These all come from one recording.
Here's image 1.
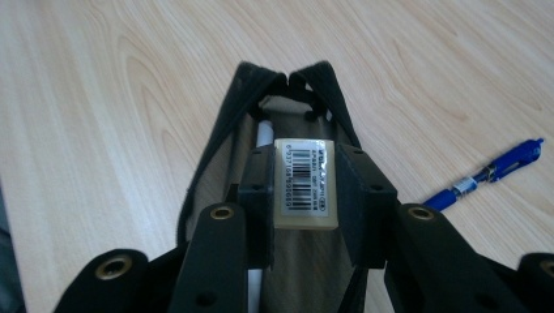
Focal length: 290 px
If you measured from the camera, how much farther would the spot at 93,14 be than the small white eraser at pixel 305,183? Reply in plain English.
About 7.1 inches.
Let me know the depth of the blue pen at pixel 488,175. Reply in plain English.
Roughly 8.2 inches from the viewpoint.
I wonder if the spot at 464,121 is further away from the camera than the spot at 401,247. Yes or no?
Yes
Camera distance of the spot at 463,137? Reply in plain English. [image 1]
The camera is 9.1 inches from the spot at 463,137.
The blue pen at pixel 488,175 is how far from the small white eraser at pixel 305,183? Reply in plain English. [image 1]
7.1 inches
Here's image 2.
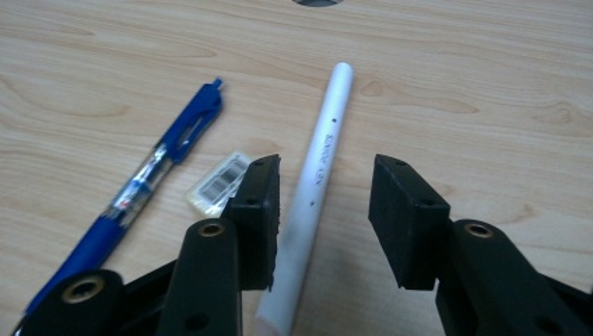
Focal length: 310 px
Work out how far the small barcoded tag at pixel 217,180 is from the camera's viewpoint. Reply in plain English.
The small barcoded tag at pixel 217,180 sits about 5.1 inches away.
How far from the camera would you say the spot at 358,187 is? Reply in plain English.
The spot at 358,187 sits about 5.5 inches away.
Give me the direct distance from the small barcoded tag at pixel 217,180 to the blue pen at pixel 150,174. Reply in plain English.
approx 1.3 inches
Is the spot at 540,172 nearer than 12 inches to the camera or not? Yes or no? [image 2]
Yes
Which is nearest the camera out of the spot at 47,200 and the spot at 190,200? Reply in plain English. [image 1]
Pretty sure it's the spot at 190,200.
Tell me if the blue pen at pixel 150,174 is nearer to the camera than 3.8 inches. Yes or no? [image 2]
No
